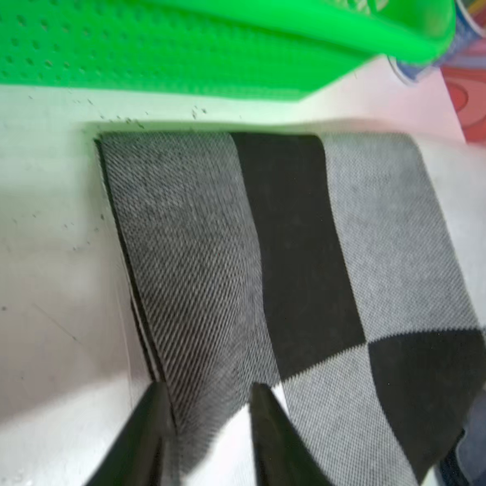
You're trying to reach the basket near (110, 46). Move left or right? -> left
What's the forward offset of the basket near (110, 46) from the fingertips along the tool axis? -> 8.3 cm
Hey, is the scarf near (289, 256) within 21 cm of your fingertips right now? Write 1 for yes and 0 for no. -> 1
How much up or down, in end-effector terms, separates the jaws' aim from the basket near (110, 46)? -> 10.6 cm up
